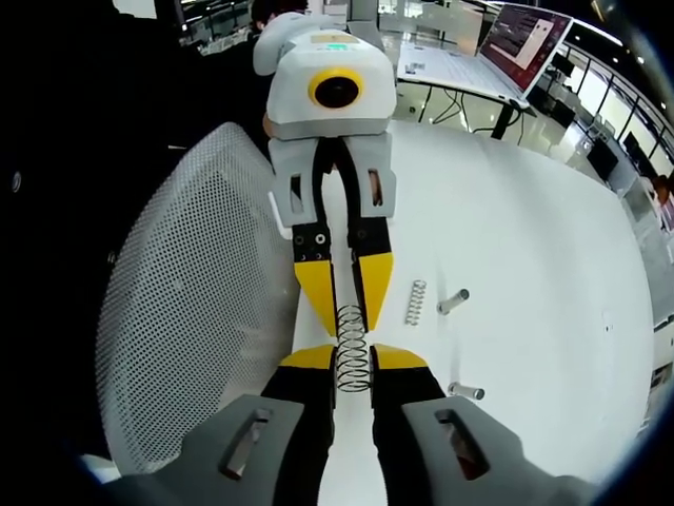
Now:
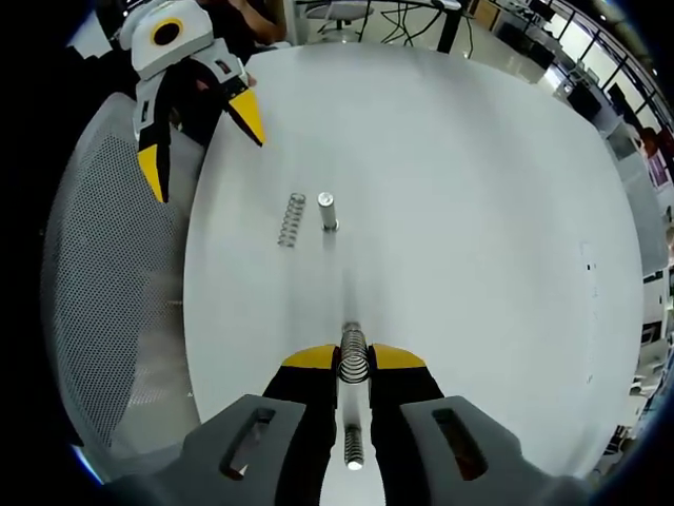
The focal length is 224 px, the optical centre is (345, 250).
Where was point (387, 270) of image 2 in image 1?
[481, 343]
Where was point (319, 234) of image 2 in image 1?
[435, 314]
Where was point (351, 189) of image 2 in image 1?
[456, 278]
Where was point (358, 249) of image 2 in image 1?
[463, 328]
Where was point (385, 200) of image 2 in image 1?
[480, 289]
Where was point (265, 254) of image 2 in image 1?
[391, 330]
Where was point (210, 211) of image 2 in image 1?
hidden
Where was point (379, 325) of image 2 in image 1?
[474, 384]
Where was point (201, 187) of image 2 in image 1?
hidden
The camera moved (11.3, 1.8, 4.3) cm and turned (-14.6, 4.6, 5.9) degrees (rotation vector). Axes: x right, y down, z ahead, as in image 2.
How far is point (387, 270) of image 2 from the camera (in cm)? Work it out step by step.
In image 1: (481, 343)
Lens distortion: too large to triangulate
Depth by eye ≈ 20.3 cm
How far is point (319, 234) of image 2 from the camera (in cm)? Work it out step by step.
In image 1: (435, 314)
Lens distortion: too large to triangulate
Depth by eye ≈ 21.1 cm
